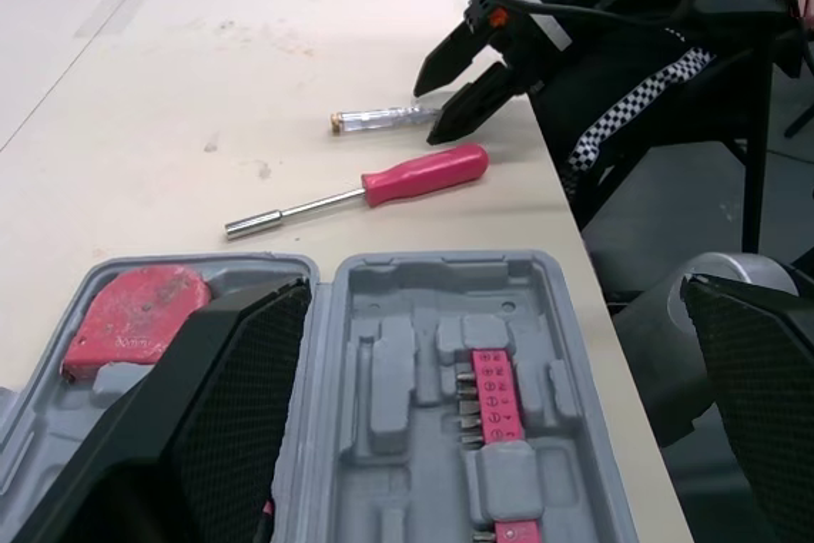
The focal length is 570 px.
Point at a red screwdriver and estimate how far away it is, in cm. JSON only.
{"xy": [416, 177], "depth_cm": 36.0}
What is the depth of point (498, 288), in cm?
29.9
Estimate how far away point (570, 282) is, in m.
0.320
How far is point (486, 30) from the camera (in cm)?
38.9
